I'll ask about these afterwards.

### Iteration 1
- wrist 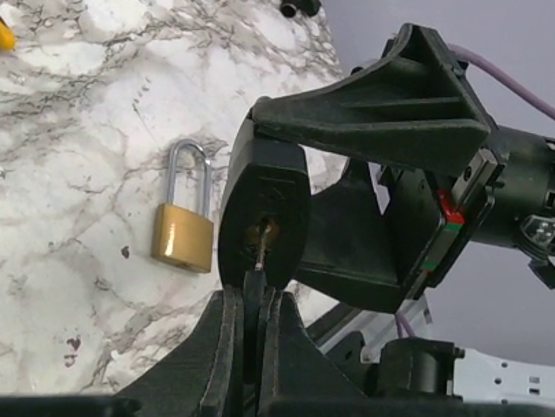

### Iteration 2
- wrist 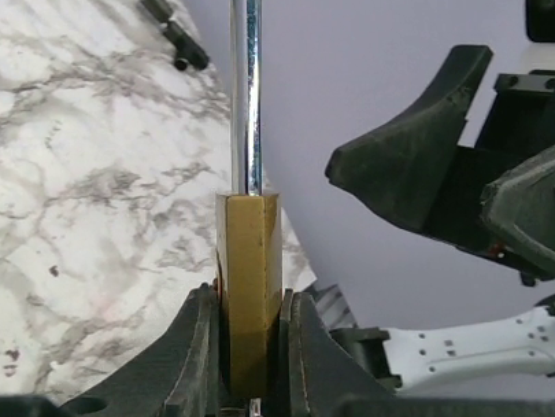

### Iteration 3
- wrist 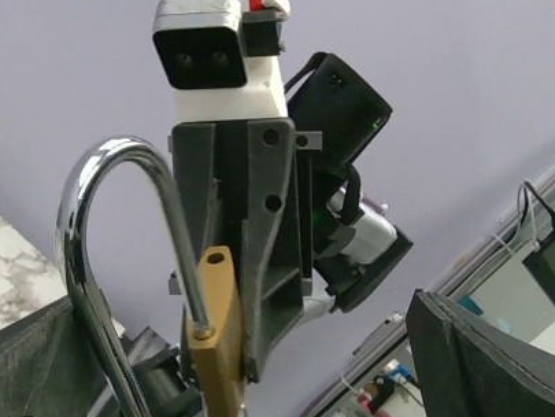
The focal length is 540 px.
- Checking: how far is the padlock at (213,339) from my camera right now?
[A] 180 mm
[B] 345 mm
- A
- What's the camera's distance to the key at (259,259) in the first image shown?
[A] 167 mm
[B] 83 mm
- A
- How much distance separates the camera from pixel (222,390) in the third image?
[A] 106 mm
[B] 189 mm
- B
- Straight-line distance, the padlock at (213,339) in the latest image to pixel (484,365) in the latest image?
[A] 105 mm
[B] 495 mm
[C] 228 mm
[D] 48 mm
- A
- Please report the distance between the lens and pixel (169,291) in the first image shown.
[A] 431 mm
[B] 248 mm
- A
